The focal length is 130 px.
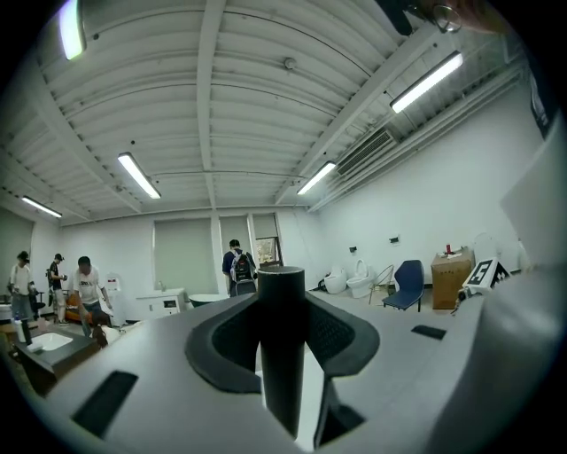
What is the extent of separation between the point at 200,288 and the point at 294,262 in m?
2.52

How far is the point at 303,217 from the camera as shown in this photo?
4.21 meters

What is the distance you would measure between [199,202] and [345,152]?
3.31 metres

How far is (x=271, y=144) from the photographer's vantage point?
1809 mm

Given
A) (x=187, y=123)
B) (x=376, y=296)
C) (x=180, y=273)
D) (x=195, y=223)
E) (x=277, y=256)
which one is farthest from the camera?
(x=277, y=256)

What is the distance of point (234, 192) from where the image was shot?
9.828 ft

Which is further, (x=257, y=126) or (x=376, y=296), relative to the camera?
(x=376, y=296)

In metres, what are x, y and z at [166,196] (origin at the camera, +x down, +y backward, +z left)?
(-0.720, -2.378, 2.451)

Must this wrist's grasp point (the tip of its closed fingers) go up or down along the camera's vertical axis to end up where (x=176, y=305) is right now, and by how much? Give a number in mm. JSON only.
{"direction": "down", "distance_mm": 1420}

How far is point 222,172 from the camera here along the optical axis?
6.253 ft

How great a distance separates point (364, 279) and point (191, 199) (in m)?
4.27

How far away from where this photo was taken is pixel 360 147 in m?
1.89

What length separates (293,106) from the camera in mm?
1241

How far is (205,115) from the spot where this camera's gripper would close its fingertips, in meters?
1.73

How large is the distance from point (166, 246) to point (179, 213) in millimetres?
880

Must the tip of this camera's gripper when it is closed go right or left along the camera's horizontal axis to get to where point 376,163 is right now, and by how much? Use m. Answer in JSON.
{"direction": "right", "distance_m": 1.790}

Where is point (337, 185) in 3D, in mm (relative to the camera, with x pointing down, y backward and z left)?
(-1059, -3010, -1435)

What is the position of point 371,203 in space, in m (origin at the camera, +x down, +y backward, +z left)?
(-0.580, -2.630, -2.087)

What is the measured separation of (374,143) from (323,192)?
77.45 inches

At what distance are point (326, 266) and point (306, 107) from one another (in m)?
3.97

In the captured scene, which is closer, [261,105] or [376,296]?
[261,105]

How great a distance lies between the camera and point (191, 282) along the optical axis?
2.66 m

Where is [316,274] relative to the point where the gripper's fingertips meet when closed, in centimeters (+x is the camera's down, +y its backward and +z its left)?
(131.4, -371.9, -112.8)

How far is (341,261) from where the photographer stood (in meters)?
3.60

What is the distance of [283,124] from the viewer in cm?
149.1

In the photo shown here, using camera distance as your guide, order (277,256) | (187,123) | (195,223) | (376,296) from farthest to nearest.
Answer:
1. (277,256)
2. (195,223)
3. (376,296)
4. (187,123)

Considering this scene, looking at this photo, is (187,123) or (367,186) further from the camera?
(367,186)
